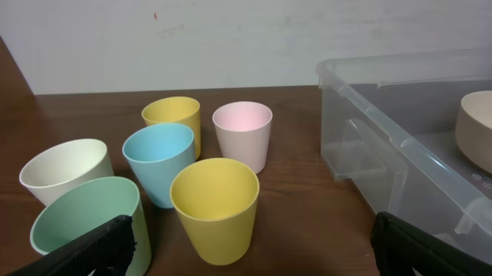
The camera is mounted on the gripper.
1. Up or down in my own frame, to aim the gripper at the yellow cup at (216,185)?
Down.
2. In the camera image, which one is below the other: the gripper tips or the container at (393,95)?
The gripper tips.
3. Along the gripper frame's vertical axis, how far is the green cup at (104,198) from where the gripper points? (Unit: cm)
8.1 centimeters down.
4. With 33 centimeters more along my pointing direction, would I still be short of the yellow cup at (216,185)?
No.
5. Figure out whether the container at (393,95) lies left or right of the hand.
Right.
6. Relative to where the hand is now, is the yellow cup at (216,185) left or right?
Left.
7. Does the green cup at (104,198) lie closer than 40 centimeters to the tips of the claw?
Yes.
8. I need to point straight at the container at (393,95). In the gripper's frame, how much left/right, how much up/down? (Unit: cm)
20.8 centimeters right, 2.7 centimeters down.
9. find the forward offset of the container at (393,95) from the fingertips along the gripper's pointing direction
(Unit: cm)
~27.3 centimeters.
